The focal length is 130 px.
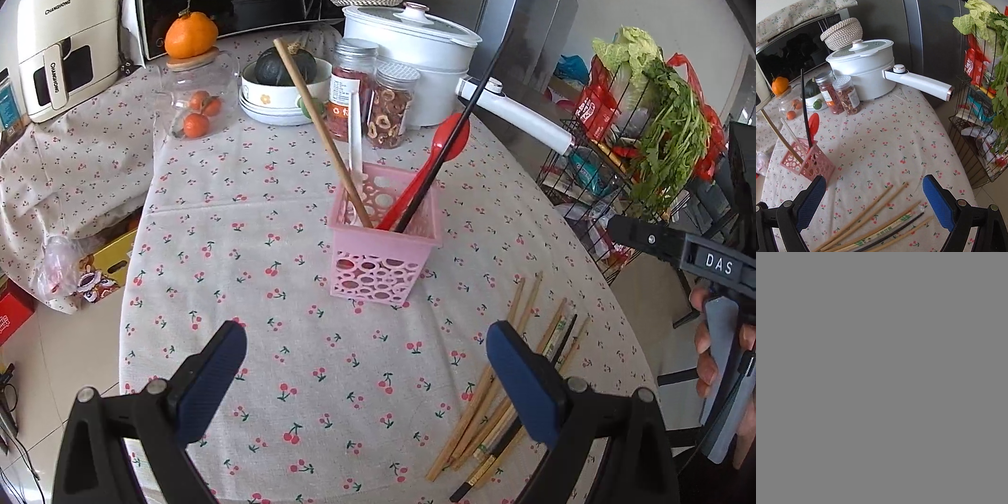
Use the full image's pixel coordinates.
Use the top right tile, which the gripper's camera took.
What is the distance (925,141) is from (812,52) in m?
0.62

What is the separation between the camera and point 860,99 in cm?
43.0

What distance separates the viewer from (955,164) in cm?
24.6

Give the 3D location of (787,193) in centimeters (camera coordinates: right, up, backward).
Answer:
(-26.1, -17.8, -25.0)

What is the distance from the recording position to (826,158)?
26.5 centimetres

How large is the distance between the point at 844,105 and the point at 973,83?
1.303ft

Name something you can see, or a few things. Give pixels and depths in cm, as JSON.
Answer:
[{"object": "white pot", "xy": [865, 73], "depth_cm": 35.9}, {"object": "pink perforated holder", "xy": [811, 161], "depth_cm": 21.7}]

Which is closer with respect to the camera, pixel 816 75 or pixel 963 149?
pixel 963 149

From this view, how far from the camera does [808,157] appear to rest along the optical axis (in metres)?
0.20

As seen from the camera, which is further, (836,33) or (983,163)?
(836,33)

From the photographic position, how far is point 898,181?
0.25m

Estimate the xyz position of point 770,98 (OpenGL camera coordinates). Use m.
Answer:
(-0.615, 0.181, -0.519)

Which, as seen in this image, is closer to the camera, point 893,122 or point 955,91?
point 893,122

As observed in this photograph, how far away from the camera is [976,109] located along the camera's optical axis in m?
0.31

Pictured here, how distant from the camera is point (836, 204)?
0.23 m

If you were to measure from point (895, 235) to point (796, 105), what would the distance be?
0.60 metres

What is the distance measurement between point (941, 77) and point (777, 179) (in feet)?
2.87

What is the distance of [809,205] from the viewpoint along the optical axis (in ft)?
0.22
